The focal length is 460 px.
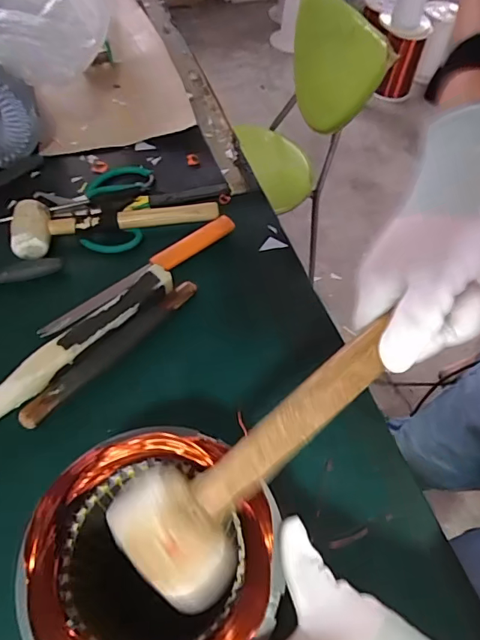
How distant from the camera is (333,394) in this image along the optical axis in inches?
9.84

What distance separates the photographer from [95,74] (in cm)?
86.8

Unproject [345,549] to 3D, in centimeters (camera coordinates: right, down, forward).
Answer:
(9.4, 20.5, 40.9)

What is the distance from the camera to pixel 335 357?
0.845 ft

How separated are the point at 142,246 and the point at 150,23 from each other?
0.651 meters

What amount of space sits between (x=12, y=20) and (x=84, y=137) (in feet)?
0.701

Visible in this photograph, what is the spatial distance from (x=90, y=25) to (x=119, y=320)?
21.79 inches

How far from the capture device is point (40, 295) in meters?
0.566

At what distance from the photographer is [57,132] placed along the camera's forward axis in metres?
0.762

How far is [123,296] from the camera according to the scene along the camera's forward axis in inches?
20.54

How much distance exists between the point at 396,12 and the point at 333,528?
2642 millimetres

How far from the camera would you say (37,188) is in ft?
2.251

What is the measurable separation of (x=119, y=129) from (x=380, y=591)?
2.447ft

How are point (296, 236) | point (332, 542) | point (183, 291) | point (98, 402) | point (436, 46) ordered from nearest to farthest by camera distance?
point (332, 542)
point (98, 402)
point (183, 291)
point (296, 236)
point (436, 46)

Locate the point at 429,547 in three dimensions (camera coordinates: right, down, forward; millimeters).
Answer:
(176, 212, 425)

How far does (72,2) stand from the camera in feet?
2.296

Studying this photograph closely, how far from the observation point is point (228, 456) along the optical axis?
0.250 meters

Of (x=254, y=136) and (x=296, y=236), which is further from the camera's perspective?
(x=296, y=236)

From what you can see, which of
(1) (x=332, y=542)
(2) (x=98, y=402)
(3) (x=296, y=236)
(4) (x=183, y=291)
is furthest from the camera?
(3) (x=296, y=236)

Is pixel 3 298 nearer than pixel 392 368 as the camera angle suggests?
No

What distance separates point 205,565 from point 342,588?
9.3 cm

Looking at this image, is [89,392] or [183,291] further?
[183,291]

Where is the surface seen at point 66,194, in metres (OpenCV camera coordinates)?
(-0.252, -0.182, 0.674)
